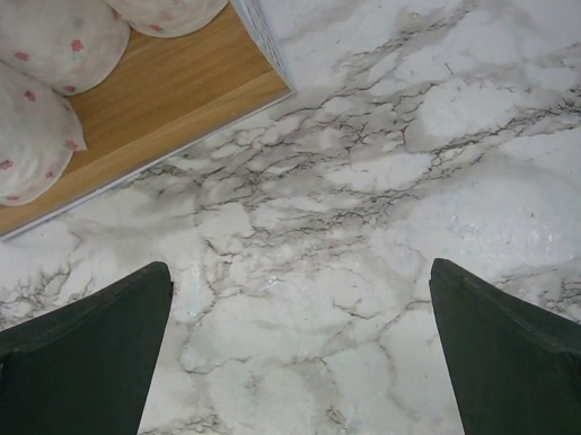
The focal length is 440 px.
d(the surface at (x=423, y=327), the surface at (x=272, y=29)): 26.0 cm.
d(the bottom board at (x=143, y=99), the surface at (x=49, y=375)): 32.6 cm.
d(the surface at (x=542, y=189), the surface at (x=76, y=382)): 28.6 cm.
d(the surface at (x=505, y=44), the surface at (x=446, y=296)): 25.2 cm.
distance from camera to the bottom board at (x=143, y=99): 37.4 cm.
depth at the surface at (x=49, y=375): 8.4 cm.
